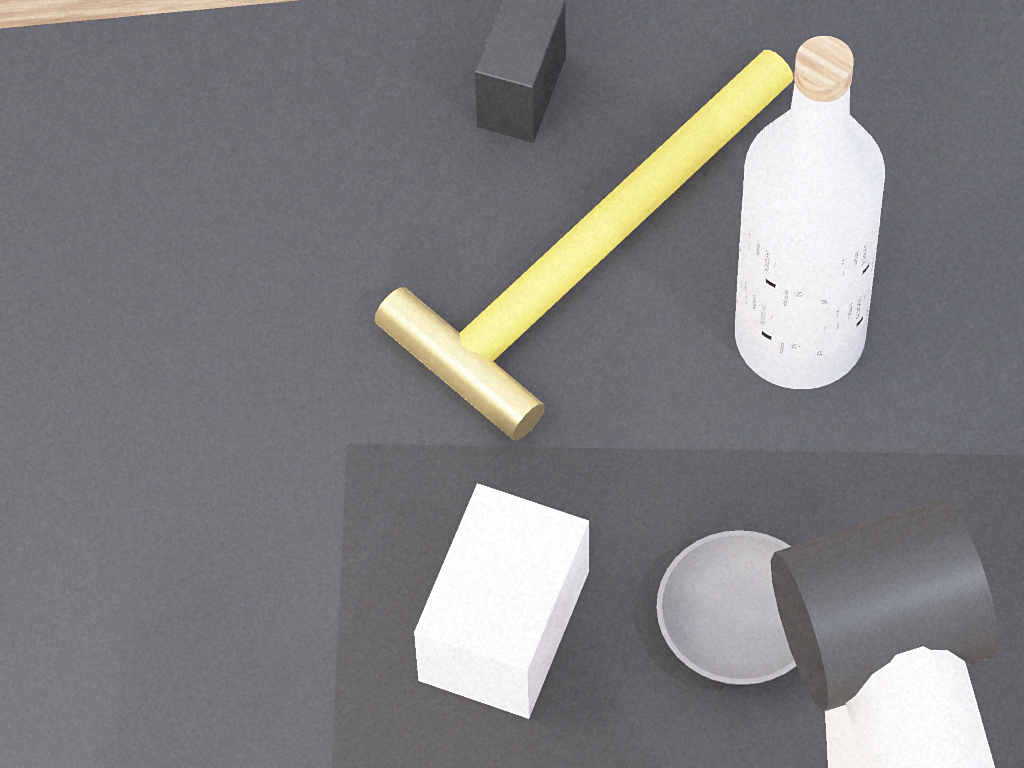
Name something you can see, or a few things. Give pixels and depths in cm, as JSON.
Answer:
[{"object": "hammer", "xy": [571, 258], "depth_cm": 258.0}, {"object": "box", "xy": [502, 600], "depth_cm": 243.5}]

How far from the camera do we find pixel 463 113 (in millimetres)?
2655

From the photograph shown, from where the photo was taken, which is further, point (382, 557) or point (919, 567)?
point (382, 557)

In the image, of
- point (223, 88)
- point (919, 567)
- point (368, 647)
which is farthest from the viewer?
point (223, 88)

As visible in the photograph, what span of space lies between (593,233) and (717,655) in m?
0.27

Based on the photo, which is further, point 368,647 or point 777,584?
point 368,647

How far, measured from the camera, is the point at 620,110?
2.65 metres

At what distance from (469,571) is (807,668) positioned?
0.36 m

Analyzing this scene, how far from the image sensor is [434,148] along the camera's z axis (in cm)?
264.4

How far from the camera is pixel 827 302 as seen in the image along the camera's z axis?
247.6cm

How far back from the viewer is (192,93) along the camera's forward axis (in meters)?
2.66

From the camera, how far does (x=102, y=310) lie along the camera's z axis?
102.30 inches

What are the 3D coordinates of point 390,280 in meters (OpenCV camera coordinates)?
(-0.071, -0.060, 2.604)

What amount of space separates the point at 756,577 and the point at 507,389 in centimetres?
17.8

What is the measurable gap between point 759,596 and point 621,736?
0.11 metres

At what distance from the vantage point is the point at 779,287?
97.11 inches

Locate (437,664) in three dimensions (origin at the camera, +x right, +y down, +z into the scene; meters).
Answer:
(-0.041, 0.154, 2.456)

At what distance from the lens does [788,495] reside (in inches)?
99.86
